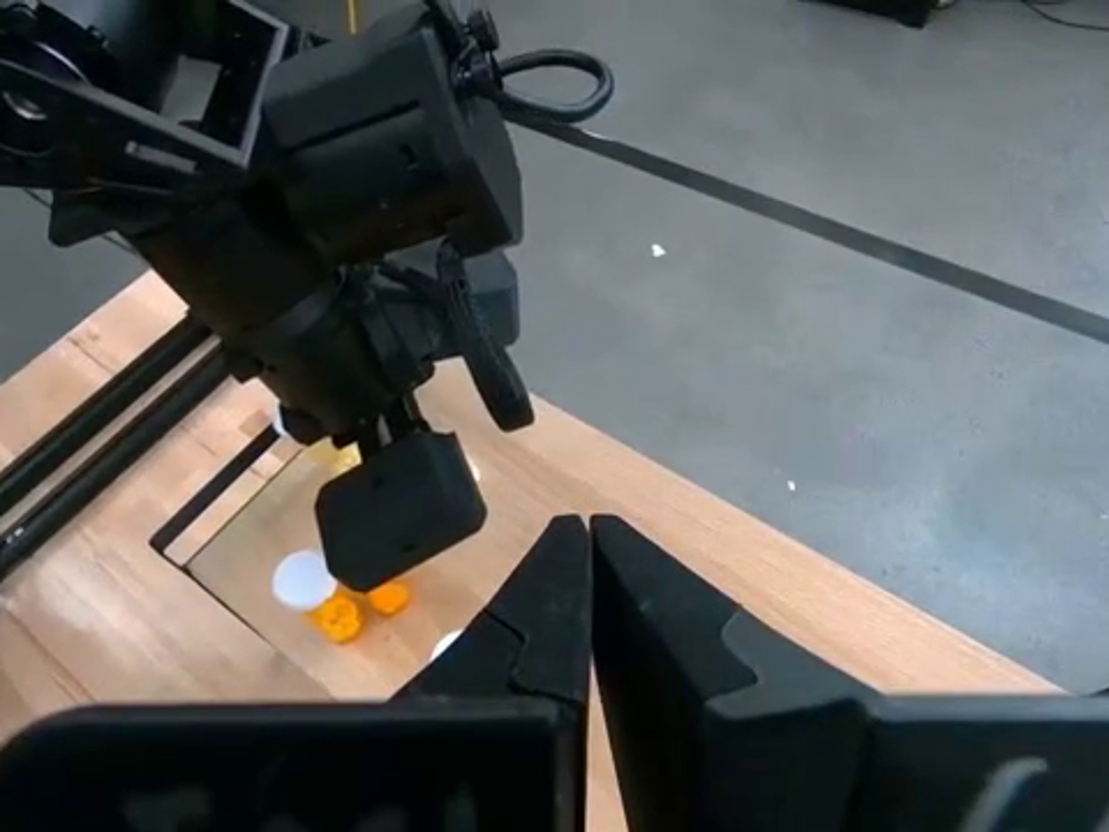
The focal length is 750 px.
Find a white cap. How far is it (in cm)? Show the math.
Location: (303, 576)
Edge pixels: (287, 555), (316, 608)
Size in the image = √((316 − 287)² + (608 − 555)²) = 60 px
Real size ≈ 2.7 cm
Distance from the camera = focal length × real size ÷ size in the image = 750 × 2.7 ÷ 60 = 33.8 cm
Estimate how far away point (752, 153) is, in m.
2.060
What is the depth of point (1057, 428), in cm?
148.8
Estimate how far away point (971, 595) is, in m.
1.329
